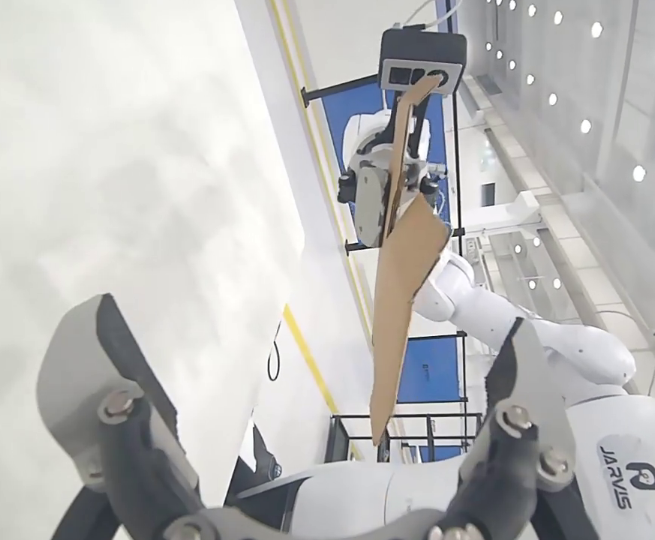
The distance between the lens and point x=8, y=200 is 22.4 centimetres.
The straight-line distance between point x=214, y=174 and point x=539, y=153 is 662.0 centimetres.
Of point x=214, y=174 and point x=640, y=87, the more remote from the camera is point x=640, y=87.
Seen from the camera, point x=257, y=414 lies further off than point x=70, y=277 by about 139.2 centimetres.
